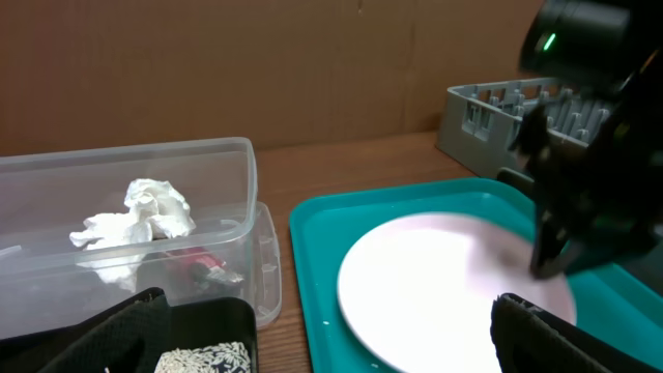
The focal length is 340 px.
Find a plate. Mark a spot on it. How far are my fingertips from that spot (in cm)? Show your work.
Where the fingertips would meet: at (329, 306), depth ≈ 9.5 cm
Plate: at (429, 268), depth ≈ 33.5 cm
Forward = object depth - fingertip depth = 33.5 - 9.5 = 24.0 cm
Right of the fingertips ≈ 9.7 cm
Down from the fingertips ≈ 4.7 cm
Straight-line distance = √(forward² + right² + down²) = √(24.0² + 9.7² + 4.7²) = 26.3 cm
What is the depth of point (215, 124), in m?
0.574
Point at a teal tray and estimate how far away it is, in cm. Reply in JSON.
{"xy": [620, 306], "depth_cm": 29.6}
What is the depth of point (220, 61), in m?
0.527
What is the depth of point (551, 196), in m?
0.234
